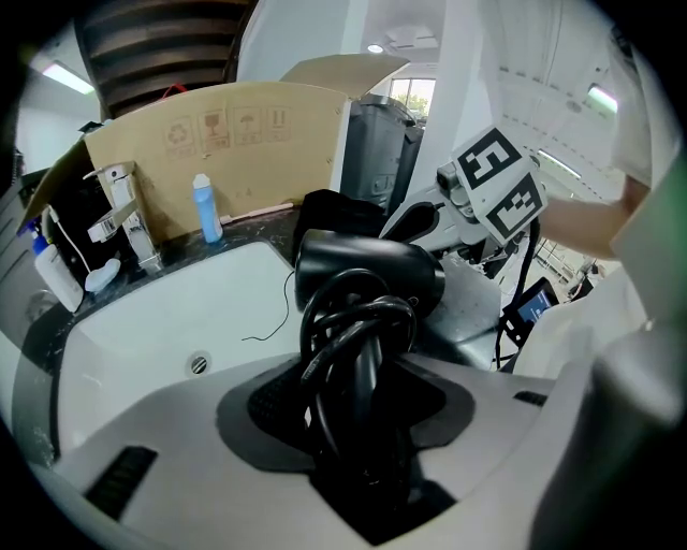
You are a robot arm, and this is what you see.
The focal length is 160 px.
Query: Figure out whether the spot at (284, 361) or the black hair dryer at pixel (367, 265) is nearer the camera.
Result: the spot at (284, 361)
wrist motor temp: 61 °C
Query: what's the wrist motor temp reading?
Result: 61 °C
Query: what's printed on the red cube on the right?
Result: The cube is white, with black square markers.
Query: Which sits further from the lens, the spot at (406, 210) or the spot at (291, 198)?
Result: the spot at (291, 198)
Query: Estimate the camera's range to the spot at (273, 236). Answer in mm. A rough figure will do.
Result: 274 mm
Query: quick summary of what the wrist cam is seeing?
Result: A fisheye view of a white sink on a dark counter with bottles and a cardboard box behind it, a black hair dryer with a coiled cord in front, and a cube with black-and-white markers to the right.
